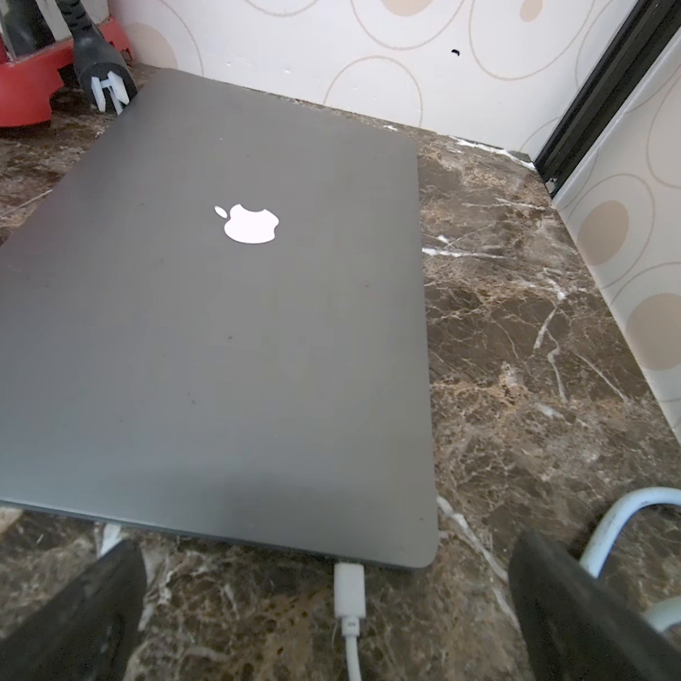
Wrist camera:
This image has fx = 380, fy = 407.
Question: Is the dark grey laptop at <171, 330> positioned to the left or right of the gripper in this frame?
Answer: Pretty sure it's left.

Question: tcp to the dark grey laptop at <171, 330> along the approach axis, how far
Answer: Estimated 9.3cm.

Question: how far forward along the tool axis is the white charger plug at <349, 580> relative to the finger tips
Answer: The white charger plug at <349, 580> is 2.3cm ahead.

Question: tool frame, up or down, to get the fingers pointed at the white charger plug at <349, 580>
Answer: Move down.

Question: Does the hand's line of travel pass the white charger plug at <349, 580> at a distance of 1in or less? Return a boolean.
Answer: False

